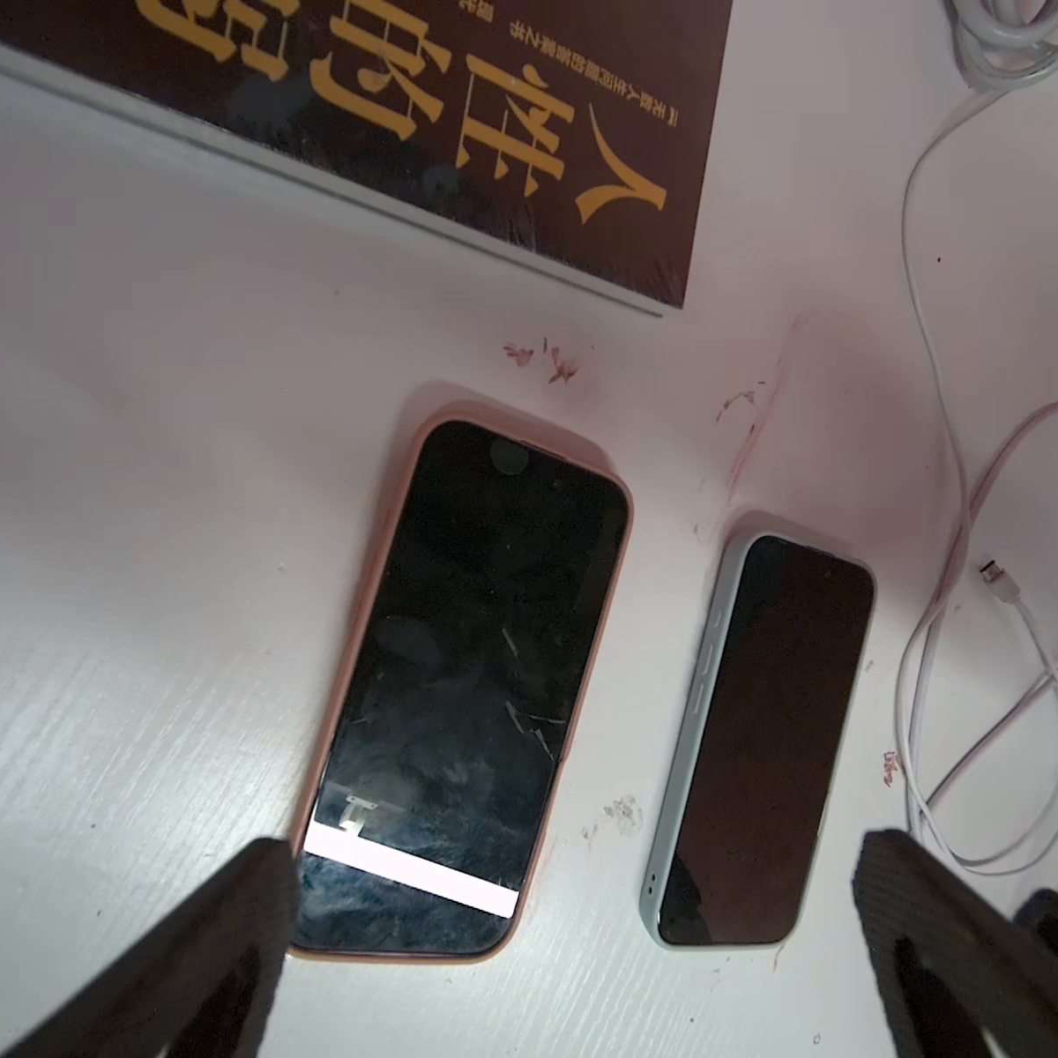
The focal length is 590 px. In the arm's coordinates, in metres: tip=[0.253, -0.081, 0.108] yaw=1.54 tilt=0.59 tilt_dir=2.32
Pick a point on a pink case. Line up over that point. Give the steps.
Pink case: pixel (470, 687)
Going straight down, the gripper lands at: (444, 683)
Gap right in the image ≈ 0.008 m
Gap up in the image ≈ -0.002 m
Image right, in the arm's axes = (cos(yaw), sin(yaw)) = (cos(1.54), sin(1.54)) = (0.031, 1.000)
Image up, in the arm's axes = (-sin(yaw), cos(yaw)) = (-1.000, 0.031)
Move = gap right × image right + gap up × image up = 0.008 × (0.031, 1.000) + (-0.002) × (-1.000, 0.031) = (0.002, 0.008) m
Target = tip + move = (0.253, -0.081) + (0.002, 0.008) = (0.255, -0.073) m
Distance to move = √(0.002² + 0.008²) = 0.008 m
Already lined up (within 0.02 m)? 0.008 < 0.02, so yes
